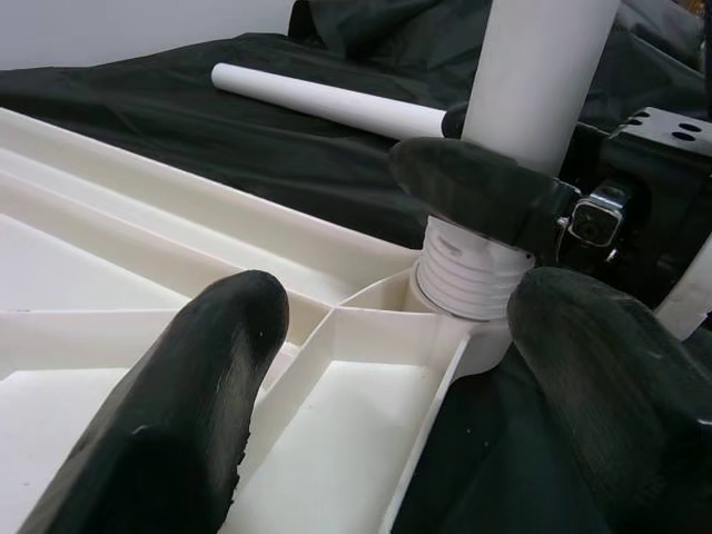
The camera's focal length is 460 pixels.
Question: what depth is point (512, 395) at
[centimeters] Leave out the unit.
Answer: 22.3

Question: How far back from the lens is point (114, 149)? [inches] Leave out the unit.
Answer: 11.5

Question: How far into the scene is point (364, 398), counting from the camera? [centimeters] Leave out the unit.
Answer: 20.5

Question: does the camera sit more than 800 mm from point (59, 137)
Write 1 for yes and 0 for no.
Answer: 0

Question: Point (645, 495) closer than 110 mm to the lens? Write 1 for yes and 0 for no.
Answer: 1

